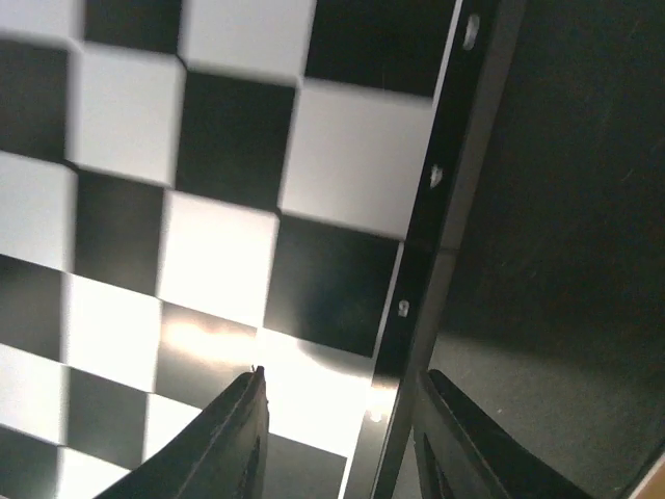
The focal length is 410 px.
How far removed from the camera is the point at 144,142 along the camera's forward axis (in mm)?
108

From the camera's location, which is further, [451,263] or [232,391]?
[451,263]

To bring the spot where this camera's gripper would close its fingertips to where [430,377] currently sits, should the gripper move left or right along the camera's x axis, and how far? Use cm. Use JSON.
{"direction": "right", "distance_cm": 1.9}

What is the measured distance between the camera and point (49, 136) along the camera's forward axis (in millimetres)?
114

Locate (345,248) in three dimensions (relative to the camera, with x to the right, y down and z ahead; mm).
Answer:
(4, 0, 102)

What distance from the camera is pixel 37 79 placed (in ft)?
0.365

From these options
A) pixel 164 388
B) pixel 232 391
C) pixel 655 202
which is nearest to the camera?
pixel 232 391

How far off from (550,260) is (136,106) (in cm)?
11.7

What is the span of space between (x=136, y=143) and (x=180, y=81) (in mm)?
21

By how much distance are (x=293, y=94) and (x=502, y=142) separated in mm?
54

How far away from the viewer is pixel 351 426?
11.2cm

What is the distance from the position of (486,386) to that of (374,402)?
0.034m

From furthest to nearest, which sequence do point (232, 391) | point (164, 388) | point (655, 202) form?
point (164, 388) → point (655, 202) → point (232, 391)

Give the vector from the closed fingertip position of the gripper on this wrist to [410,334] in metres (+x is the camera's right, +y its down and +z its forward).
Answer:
(0.018, -0.012, 0.008)

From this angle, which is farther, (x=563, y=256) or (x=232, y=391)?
(x=563, y=256)

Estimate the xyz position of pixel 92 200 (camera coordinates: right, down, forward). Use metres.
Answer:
(-0.067, -0.014, 0.115)

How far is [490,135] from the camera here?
104mm

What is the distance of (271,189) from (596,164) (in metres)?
0.081

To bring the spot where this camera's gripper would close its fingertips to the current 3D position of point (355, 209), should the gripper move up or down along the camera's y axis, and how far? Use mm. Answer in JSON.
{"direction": "up", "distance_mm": 43}

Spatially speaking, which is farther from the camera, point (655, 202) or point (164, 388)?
point (164, 388)

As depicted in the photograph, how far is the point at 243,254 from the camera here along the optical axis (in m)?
0.108

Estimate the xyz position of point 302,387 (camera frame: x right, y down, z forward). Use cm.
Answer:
(-0.7, 3.8, 11.2)

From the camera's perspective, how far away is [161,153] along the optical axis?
0.353ft

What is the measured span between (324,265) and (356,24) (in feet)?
0.187

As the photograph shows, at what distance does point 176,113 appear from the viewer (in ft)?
0.343

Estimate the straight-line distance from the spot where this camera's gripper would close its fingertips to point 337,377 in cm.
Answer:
1.4

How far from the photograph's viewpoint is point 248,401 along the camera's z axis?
0.259 ft
